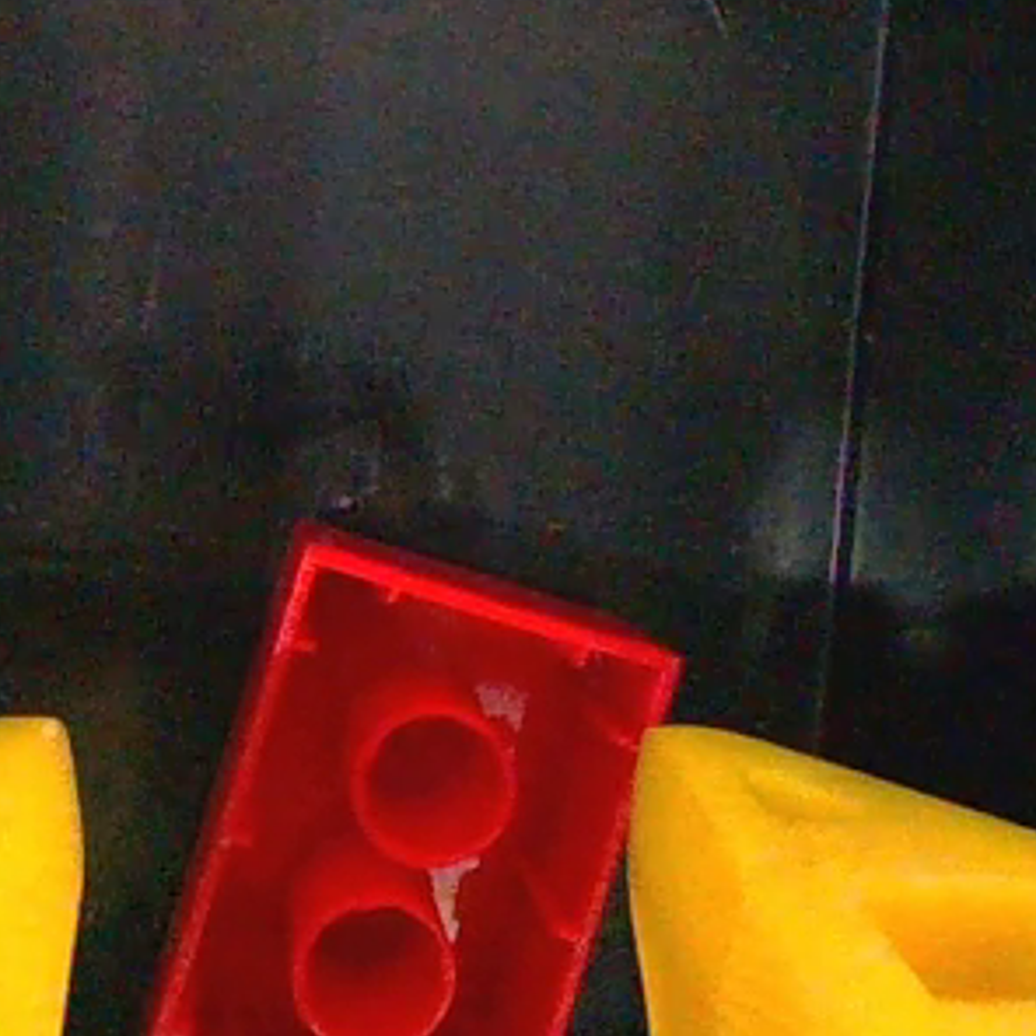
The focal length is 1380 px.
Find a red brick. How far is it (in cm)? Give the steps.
Location: (404, 908)
Opposite edges: (214, 825), (592, 941)
Size in pixels = √((592 - 214)² + (941 - 825)²) = 395 px
True size ≈ 3.1 cm
Depth = focal length × true size / size in pixels = 1380 × 3.1 / 395 = 10.8 cm
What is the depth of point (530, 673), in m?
0.111
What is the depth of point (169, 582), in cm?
12.8
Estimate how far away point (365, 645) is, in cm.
11.1
